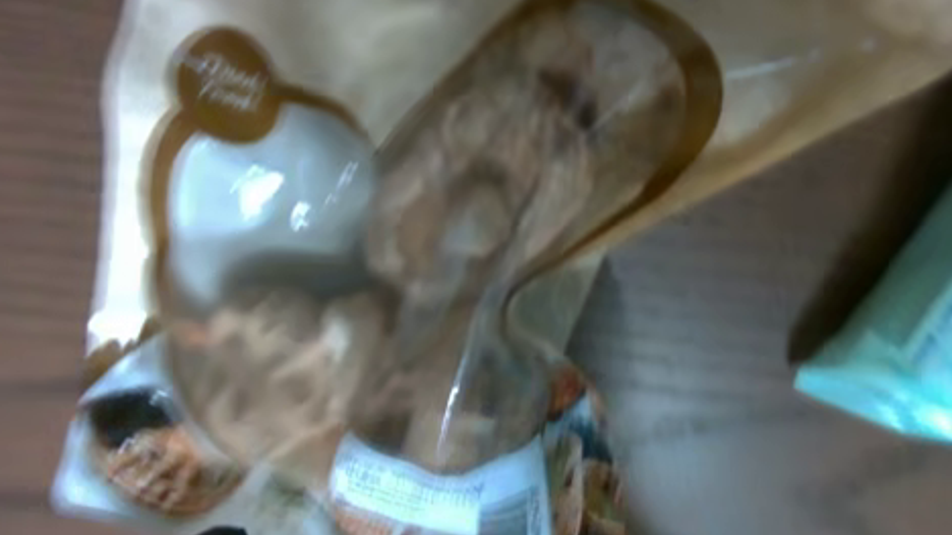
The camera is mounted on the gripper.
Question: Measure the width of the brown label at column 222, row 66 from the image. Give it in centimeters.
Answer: 2.0 centimeters

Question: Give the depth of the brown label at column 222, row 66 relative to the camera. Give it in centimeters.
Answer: 13.8 centimeters

